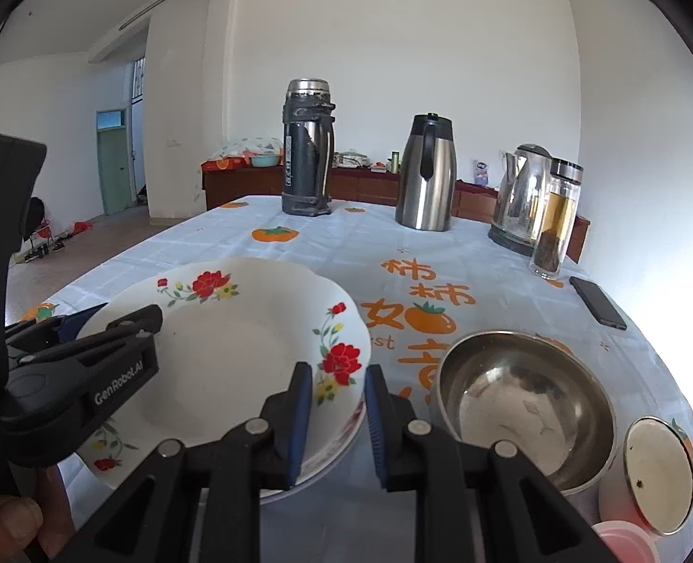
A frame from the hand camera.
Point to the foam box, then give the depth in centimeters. I don't see the foam box anywhere in the frame.
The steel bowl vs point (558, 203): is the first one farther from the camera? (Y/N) N
